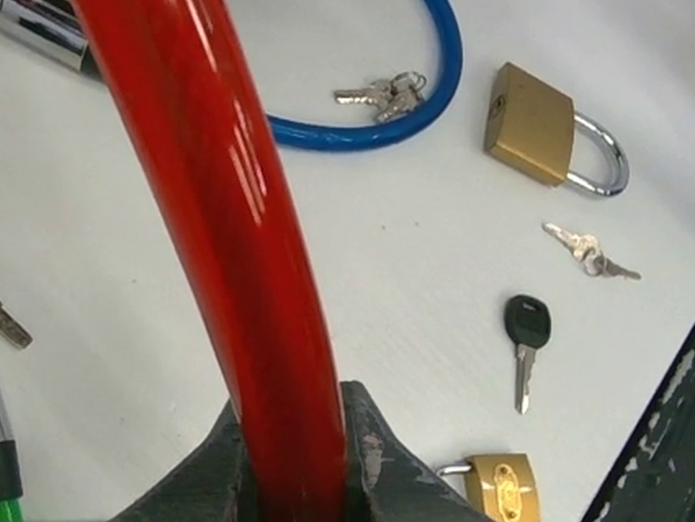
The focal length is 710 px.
What depth would a depth sensor at the camera report for point <414, 517>?
[a] 4.4 centimetres
[b] 7.7 centimetres
[c] 2.5 centimetres
[d] 1.5 centimetres
Answer: b
What depth would a depth sensor at the camera report for point <638, 159>?
[a] 241.8 centimetres
[b] 48.0 centimetres
[c] 82.3 centimetres
[d] 141.1 centimetres
Answer: b
Checking: how far is point <650, 92> from my camera right now?
[a] 51.6 centimetres
[b] 102.8 centimetres
Answer: a
Guess how far point <54, 395> is from the lens.
[a] 54.0 centimetres
[b] 26.3 centimetres
Answer: b
Find the distance between point <638, 159> and point <54, 395>.
[a] 57.3 centimetres
[b] 39.2 centimetres
Answer: b
